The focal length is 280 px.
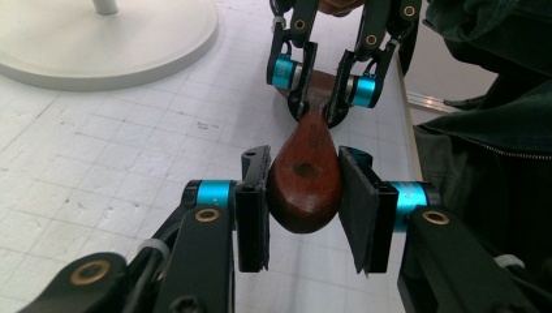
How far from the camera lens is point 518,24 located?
0.251 metres

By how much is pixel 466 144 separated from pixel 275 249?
28.3 cm

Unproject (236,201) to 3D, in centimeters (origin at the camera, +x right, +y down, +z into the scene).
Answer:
(-1.0, 1.1, 7.1)

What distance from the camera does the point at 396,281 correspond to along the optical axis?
16.1cm

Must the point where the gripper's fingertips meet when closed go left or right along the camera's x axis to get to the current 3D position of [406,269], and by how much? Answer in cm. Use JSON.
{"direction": "right", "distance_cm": 2.4}

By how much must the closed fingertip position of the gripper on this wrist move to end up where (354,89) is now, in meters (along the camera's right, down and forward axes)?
(0.030, -0.042, 0.030)

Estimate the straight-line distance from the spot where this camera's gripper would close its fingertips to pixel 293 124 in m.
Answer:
0.116

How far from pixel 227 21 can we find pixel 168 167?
196mm

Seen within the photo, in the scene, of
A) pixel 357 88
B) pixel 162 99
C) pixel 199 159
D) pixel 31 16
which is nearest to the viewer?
pixel 357 88

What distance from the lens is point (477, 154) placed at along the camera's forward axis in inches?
12.32

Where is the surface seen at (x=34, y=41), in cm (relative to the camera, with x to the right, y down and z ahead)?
(-19.7, -9.4, 22.8)

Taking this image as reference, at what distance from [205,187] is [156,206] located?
0.105 meters

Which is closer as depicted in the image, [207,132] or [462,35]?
[207,132]

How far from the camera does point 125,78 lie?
221mm

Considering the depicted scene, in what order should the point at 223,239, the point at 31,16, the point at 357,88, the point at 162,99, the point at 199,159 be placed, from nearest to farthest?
the point at 223,239, the point at 357,88, the point at 199,159, the point at 162,99, the point at 31,16

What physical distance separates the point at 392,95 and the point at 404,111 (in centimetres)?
2.1

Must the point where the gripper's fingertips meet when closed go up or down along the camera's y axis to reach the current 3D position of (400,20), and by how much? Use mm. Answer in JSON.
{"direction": "up", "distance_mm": 76}

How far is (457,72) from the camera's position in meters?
1.255

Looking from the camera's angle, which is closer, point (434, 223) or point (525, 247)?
point (434, 223)

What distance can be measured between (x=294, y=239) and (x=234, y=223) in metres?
0.100

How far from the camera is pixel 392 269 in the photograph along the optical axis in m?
0.165

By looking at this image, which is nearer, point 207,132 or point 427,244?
point 427,244

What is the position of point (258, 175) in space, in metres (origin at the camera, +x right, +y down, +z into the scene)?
(-0.005, 0.005, 0.079)

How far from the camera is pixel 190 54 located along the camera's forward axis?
0.248 meters

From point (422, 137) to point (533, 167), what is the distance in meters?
0.102

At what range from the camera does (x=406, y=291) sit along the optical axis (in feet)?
0.232

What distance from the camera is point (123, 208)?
166 mm
